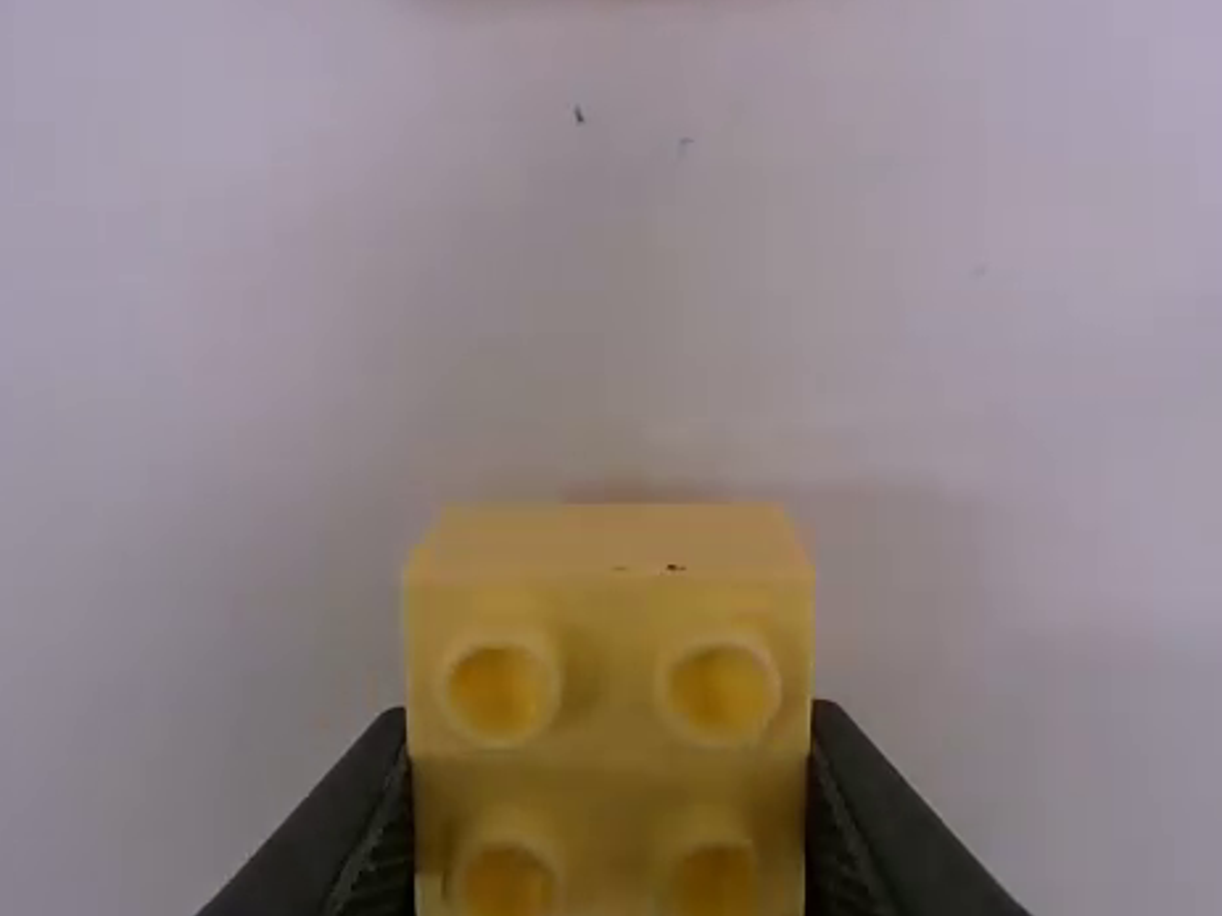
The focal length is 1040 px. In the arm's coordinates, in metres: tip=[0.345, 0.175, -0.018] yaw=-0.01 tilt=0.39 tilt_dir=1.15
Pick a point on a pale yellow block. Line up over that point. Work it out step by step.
Pale yellow block: pixel (611, 801)
Spot straight below the gripper: (615, 766)
Gap right in the picture ≈ -0.003 m
Gap up in the picture ≈ 0.004 m
Picture right, in the arm's axes = (cos(yaw), sin(yaw)) = (cos(-0.01), sin(-0.01)) = (1.000, -0.010)
Picture up, in the arm's axes = (-sin(yaw), cos(yaw)) = (0.010, 1.000)
Move = gap right × picture right + gap up × picture up = -0.003 × (1.000, -0.010) + 0.004 × (0.010, 1.000) = (-0.003, 0.004) m
New position = tip + move = (0.345, 0.175) + (-0.003, 0.004) = (0.342, 0.179) m
Length of the move = √((-0.003)² + 0.004²) = 0.005 m
Already lined up (within 0.02 m)? 0.005 < 0.02, so yes
